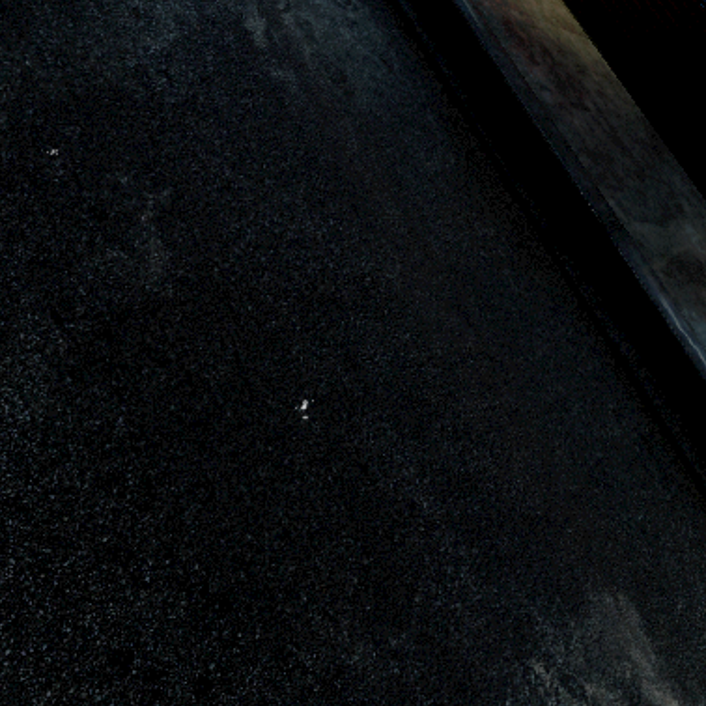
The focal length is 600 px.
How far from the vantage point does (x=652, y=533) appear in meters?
3.44

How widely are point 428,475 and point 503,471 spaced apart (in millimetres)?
508

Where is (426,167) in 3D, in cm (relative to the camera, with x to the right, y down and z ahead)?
(48, -122, 404)

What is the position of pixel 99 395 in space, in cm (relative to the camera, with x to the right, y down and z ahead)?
(-86, 15, 199)

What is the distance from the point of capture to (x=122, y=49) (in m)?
2.91

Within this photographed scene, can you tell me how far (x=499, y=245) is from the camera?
4.08m

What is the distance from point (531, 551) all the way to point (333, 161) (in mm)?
2330

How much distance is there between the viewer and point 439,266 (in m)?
3.55

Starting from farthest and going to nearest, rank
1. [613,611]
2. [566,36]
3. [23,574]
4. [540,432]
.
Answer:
[566,36], [540,432], [613,611], [23,574]

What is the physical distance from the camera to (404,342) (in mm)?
3025

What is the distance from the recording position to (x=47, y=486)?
175cm

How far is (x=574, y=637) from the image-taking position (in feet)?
8.79

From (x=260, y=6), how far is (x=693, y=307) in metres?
3.86

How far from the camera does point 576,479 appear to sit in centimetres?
328

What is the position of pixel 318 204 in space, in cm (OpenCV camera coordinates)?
(-19, -77, 318)

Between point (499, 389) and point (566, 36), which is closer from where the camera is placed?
point (499, 389)

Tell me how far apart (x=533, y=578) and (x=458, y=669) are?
0.66 m

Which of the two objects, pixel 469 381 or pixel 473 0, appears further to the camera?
pixel 473 0

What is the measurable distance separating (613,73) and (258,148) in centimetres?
553

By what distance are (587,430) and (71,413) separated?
113 inches

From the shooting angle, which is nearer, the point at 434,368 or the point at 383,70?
the point at 434,368

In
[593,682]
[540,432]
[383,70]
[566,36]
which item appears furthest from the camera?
[566,36]

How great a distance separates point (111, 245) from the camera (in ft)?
7.59
